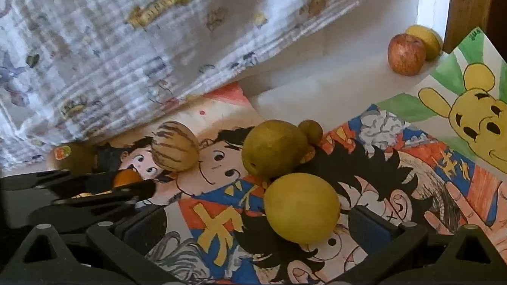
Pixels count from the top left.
Determine the physical width of the yellow fruit @ (301, 203).

59mm.

depth from camera for the striped tan melon

276mm.

Would the striped tan melon go between two walls 100mm apart?

Yes.

From the camera, how far is the patterned cloth @ (107, 2)?

218mm.

